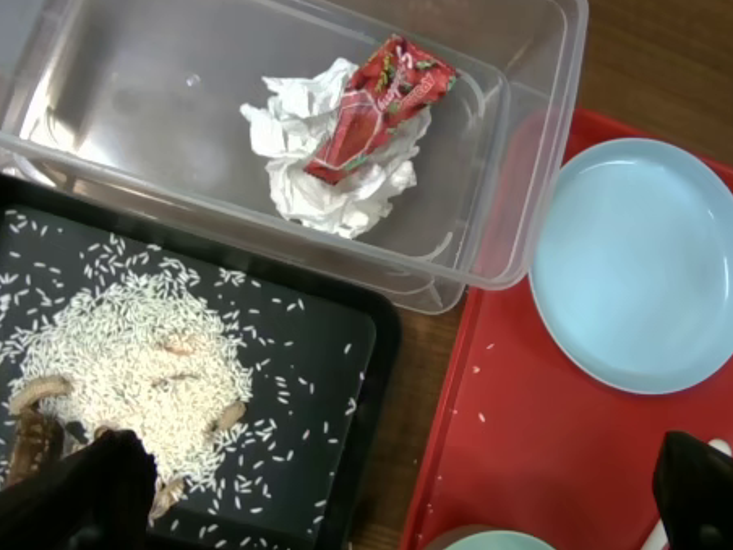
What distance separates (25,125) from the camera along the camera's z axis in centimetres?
33.7

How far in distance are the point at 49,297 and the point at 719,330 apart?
45.4 centimetres

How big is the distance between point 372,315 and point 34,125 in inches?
9.43

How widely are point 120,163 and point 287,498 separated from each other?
235mm

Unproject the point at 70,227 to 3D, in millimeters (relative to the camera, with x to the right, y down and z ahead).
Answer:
(-180, -29, 334)

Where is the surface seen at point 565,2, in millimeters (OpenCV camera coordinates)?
(114, -156, 292)

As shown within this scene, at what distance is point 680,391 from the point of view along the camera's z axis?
37.3 centimetres

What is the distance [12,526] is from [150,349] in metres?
0.28

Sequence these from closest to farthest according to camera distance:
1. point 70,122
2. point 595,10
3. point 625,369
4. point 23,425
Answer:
point 23,425
point 70,122
point 625,369
point 595,10

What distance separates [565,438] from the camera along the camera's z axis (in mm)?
358

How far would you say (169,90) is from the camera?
1.156 feet

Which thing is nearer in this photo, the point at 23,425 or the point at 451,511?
the point at 23,425

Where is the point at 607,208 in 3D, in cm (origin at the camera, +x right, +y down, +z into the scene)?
(18.0, -5.0, 38.0)

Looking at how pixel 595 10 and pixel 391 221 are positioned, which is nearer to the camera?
pixel 391 221

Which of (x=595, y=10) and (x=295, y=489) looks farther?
(x=595, y=10)

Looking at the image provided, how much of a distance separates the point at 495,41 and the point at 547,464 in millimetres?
292

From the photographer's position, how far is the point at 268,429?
33.4 centimetres

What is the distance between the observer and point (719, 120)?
40.9cm

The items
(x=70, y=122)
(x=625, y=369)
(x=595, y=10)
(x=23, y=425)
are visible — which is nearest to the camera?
(x=23, y=425)

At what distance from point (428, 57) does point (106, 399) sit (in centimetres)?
29.9

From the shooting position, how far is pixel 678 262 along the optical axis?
38.2cm

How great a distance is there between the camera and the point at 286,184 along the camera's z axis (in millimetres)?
313

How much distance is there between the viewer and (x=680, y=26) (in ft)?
1.36
